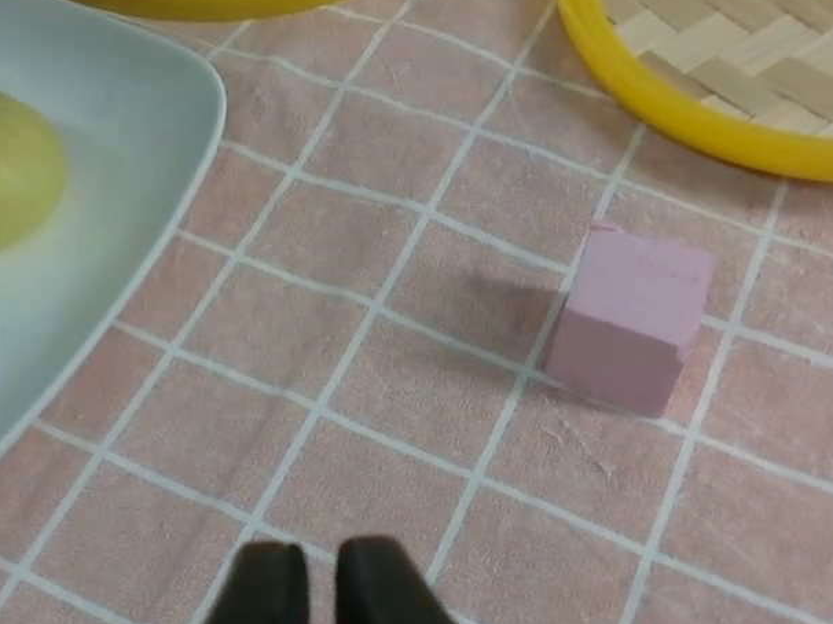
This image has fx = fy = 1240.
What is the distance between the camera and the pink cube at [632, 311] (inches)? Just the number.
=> 13.0
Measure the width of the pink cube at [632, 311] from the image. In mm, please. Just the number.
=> 34
